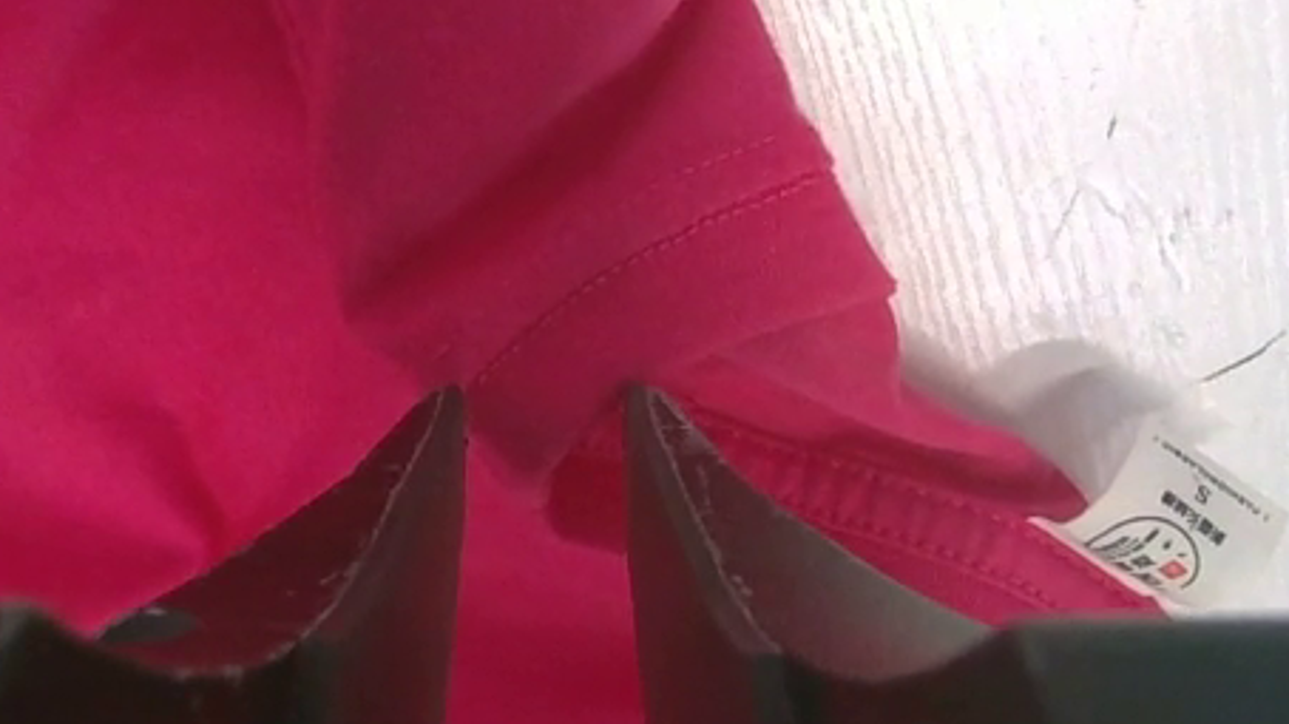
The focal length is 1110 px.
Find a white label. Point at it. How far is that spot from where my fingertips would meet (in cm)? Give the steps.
Where the fingertips would meet: at (541, 412), depth ≈ 14.9 cm
White label: at (1182, 529), depth ≈ 16.7 cm
Ahead = object depth − fingertip depth = 16.7 − 14.9 = 1.8 cm
Right of the fingertips ≈ 9.7 cm
Down from the fingertips ≈ 2.0 cm
Total distance = √(ahead² + right² + down²) = √(1.8² + 9.7² + 2.0²) = 10.1 cm
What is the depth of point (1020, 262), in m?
0.170
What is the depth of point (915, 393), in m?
0.167
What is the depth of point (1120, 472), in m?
0.168
